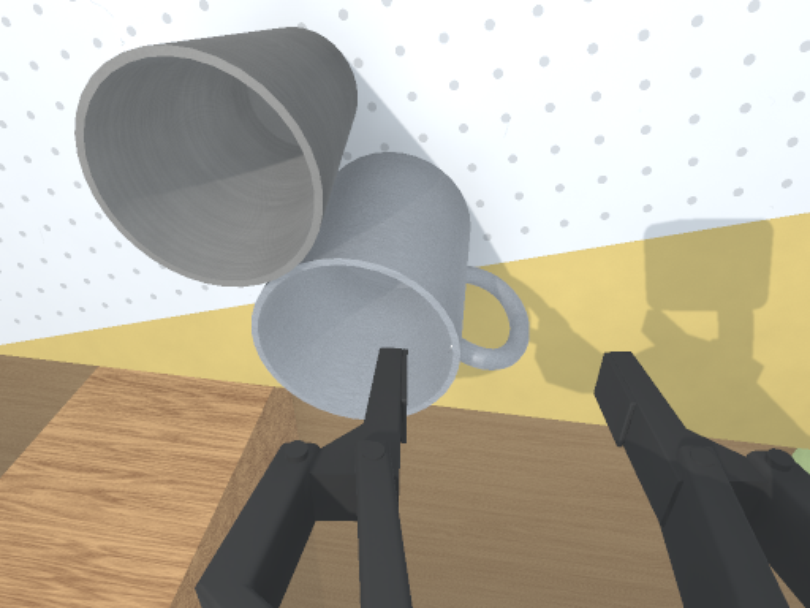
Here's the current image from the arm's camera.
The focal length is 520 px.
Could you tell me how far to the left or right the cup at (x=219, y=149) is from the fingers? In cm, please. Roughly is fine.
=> 12 cm left
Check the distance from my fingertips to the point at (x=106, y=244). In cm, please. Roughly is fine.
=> ~31 cm
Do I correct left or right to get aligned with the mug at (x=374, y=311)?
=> left
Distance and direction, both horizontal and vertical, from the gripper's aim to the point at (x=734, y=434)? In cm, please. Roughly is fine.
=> 21 cm right and 19 cm down
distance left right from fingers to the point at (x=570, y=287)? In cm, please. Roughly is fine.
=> 7 cm right
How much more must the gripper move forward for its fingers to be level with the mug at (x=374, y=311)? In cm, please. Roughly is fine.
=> ~15 cm
